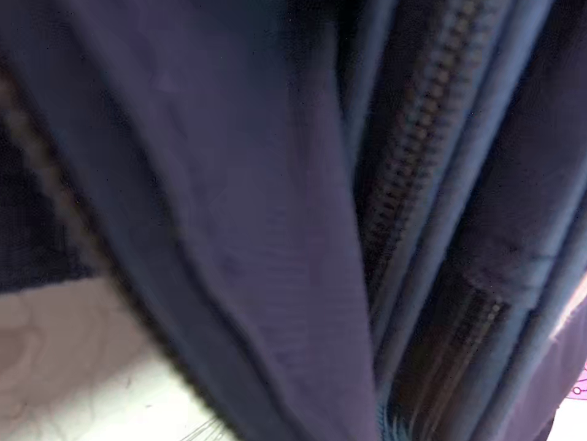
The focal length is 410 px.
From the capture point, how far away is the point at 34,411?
8.2 cm

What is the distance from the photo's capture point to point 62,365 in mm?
82

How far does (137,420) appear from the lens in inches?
4.04

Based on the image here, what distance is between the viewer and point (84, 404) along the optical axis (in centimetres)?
8.9

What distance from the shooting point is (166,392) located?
0.11 metres

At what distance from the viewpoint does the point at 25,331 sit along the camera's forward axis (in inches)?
2.94
